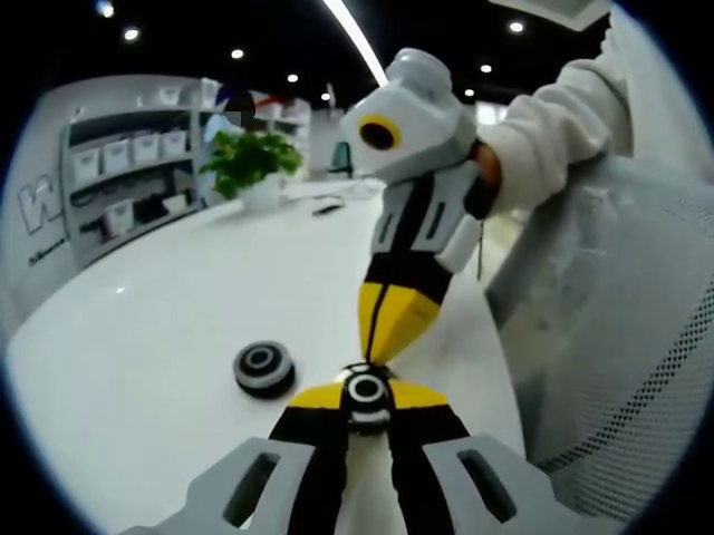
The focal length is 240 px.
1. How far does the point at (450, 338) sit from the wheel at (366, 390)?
9.1 cm.
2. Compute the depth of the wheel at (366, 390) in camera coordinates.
12.4 cm.
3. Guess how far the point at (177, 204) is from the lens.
184.0 cm.
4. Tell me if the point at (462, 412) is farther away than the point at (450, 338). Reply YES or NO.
NO.
